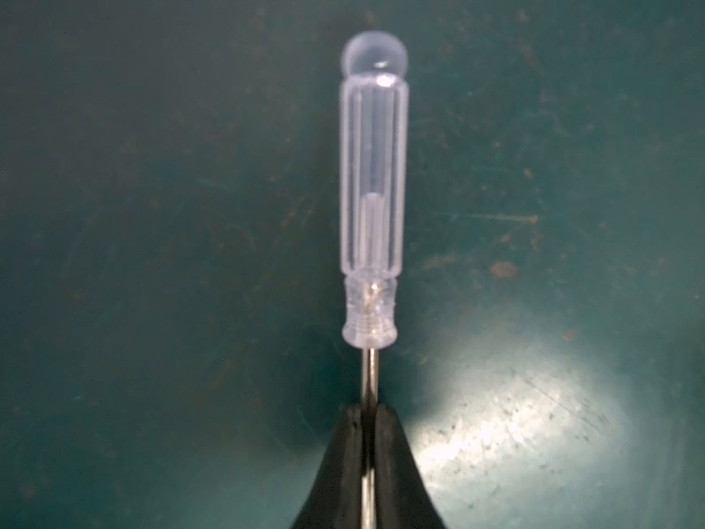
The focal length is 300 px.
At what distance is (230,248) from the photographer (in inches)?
3.82

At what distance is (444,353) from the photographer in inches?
3.76

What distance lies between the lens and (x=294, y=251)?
95mm

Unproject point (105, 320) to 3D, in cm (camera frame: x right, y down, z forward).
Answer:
(-8.1, 1.7, 10.3)

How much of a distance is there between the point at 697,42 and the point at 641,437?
11.6cm

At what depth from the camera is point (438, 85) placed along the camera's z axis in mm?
87

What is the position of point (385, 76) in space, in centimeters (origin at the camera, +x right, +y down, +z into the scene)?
(1.0, -5.0, 8.2)

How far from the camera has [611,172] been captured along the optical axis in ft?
0.281

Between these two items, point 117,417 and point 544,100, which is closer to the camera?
point 544,100

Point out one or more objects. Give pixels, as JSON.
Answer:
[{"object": "clear plastic handle", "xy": [373, 183]}]

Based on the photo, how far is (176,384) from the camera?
103 mm

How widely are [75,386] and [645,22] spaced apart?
209mm

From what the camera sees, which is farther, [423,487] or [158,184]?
[158,184]

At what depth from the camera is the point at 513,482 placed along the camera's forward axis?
0.324 feet

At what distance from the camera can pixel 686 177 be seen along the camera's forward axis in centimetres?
8.4

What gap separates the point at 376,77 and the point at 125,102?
78 millimetres

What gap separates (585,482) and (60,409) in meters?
0.179

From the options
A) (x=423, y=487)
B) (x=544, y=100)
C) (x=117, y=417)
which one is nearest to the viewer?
(x=423, y=487)
